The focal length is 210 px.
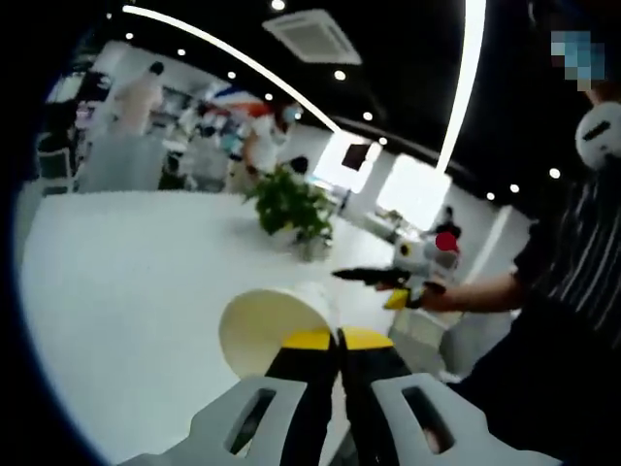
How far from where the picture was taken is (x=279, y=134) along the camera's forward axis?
1456mm

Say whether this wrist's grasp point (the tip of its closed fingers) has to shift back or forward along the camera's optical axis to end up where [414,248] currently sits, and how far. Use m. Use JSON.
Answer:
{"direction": "forward", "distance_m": 0.240}

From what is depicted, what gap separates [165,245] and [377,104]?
3.99 metres

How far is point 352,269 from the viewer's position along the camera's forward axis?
1.339 feet

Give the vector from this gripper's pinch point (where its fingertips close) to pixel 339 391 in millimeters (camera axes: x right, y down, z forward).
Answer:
(17, 271, 225)

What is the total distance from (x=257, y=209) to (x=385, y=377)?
0.84 metres

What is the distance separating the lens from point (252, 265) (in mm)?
660

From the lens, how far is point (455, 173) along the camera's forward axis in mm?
4330

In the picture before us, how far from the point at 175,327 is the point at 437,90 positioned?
10.746 ft

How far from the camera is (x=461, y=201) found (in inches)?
172.76

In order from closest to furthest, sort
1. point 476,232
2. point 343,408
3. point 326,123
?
1. point 343,408
2. point 476,232
3. point 326,123

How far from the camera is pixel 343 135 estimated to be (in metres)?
5.02

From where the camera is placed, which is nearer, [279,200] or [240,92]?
[279,200]

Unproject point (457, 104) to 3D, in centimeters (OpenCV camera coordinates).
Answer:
(141.8, -152.7, 165.1)

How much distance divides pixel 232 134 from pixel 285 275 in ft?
12.80

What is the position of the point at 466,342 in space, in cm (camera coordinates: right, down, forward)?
(86.7, 66.7, 101.0)

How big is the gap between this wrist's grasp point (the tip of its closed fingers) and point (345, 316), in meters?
0.54

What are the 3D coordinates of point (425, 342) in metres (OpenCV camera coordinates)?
(0.656, 0.727, 1.223)

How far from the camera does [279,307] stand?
9.6cm

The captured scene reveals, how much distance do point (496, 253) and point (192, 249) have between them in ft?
17.62

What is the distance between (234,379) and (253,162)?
4.938 ft

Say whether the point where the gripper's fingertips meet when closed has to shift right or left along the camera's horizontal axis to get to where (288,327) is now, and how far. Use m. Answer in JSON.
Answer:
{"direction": "left", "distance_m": 0.019}

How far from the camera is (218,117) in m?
3.72

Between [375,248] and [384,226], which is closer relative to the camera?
[375,248]

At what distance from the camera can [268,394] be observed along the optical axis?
0.05 metres

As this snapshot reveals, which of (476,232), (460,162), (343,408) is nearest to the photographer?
(343,408)

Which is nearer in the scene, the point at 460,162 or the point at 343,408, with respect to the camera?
the point at 343,408
